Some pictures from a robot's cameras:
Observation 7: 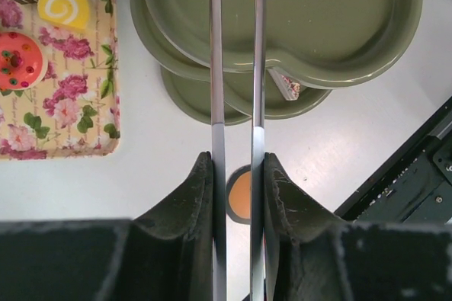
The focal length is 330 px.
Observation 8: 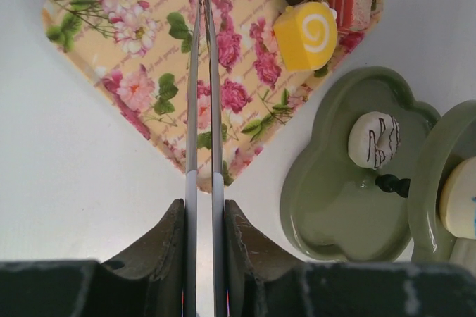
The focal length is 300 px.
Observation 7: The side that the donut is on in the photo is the left.
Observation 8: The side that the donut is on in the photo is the right.
